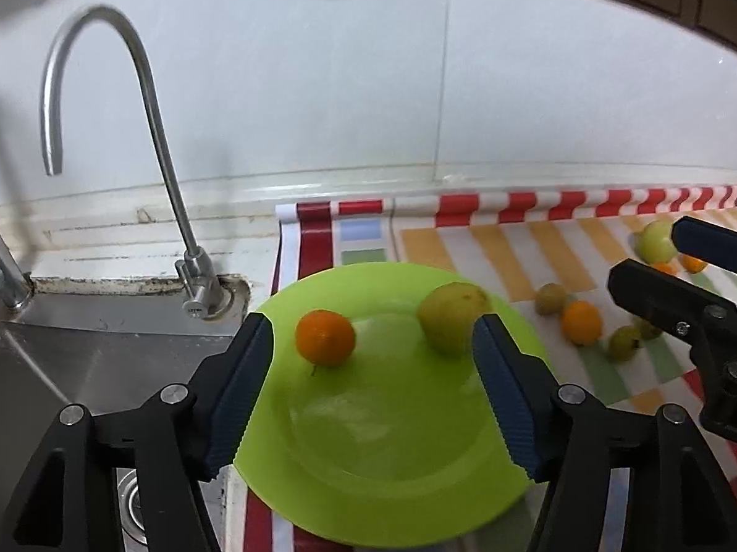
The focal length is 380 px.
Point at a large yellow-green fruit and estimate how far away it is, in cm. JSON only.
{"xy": [446, 314], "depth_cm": 23.5}
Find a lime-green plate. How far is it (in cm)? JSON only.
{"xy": [385, 447], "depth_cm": 19.8}
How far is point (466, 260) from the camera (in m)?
0.346
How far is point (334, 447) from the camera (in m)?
0.197
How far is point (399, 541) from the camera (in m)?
0.140
